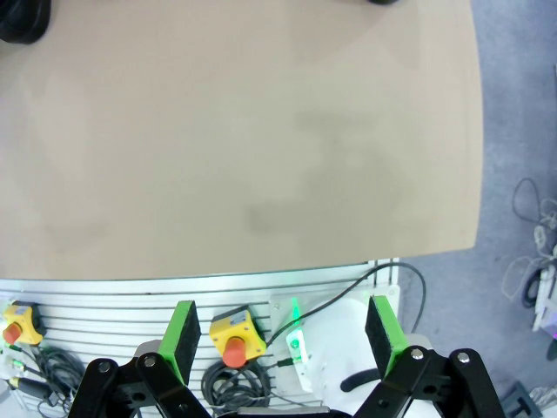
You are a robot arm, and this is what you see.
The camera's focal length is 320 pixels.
What depth does the camera see the brown tabletop at column 261, row 131 at in mm?
=> 341 mm
What depth does the camera see the spot at column 202, row 374 at in mm?
=> 584 mm
What depth does the camera see the spot at column 292, row 113 at in mm?
=> 338 mm
What depth does the camera see the spot at column 87, row 335 at in mm?
=> 547 mm
